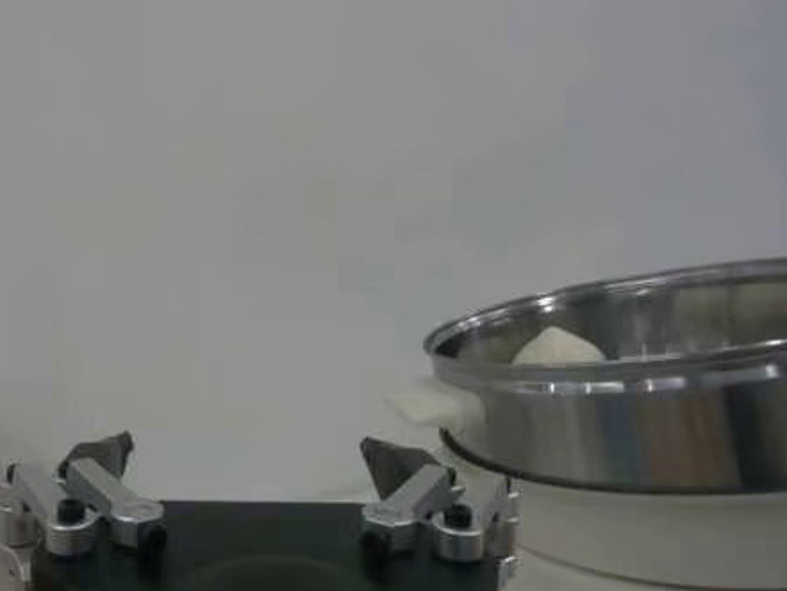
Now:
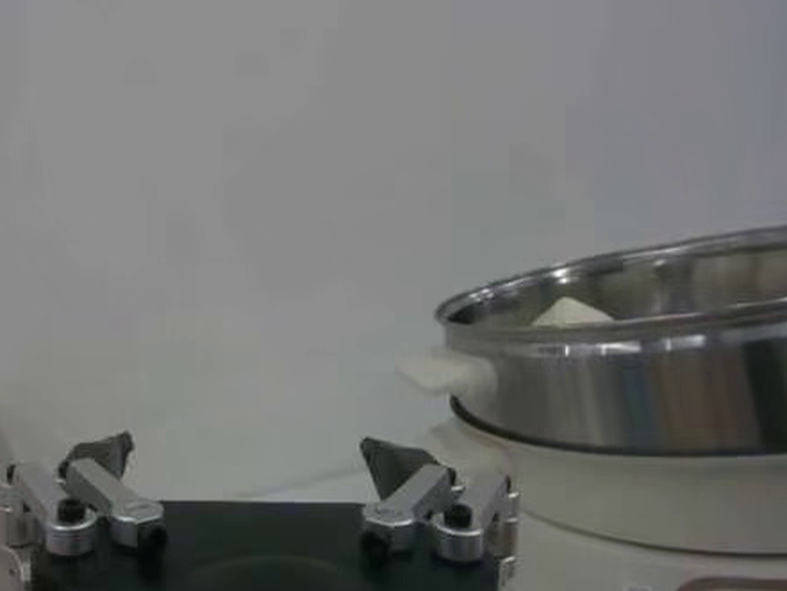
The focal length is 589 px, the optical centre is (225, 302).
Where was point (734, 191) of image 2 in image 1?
[715, 219]
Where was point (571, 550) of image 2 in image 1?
[559, 582]
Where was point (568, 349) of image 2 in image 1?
[553, 386]
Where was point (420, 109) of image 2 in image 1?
[410, 137]
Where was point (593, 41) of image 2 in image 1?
[578, 72]
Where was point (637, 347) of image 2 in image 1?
[621, 387]
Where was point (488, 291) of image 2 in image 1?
[475, 320]
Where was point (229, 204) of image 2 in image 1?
[223, 228]
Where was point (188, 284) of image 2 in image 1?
[182, 307]
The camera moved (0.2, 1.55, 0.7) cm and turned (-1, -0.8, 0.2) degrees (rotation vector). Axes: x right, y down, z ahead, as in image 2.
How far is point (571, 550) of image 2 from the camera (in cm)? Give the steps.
Same point in image 1: (559, 582)
Lens distortion: small
Without the rotation = (559, 582) rotated by (1, 0.8, -0.2) degrees = (568, 571)
Parallax in y = 571 - 550 = 21 px
Pixels from centre = 571 - 302 = 269 px
Depth = (focal length × move down - pixels from centre × move ahead) / parallax = (589 × 1.55 - 269 × 0.7) / 21 = (912.95 - 188.3) / 21 = 724.65 / 21 = 34.5 cm
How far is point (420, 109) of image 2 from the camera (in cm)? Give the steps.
Same point in image 1: (410, 137)
Lens distortion: small
Without the rotation = (410, 137) rotated by (1, 0.8, -0.2) degrees = (419, 124)
Parallax in y = 124 - 109 = 15 px
Pixels from centre = 124 - 302 = -178 px
Depth = (focal length × move down - pixels from centre × move ahead) / parallax = (589 × 1.55 - (-178) × 0.7) / 15 = (912.95 - (-124.6)) / 15 = 1037.55 / 15 = 69.2 cm
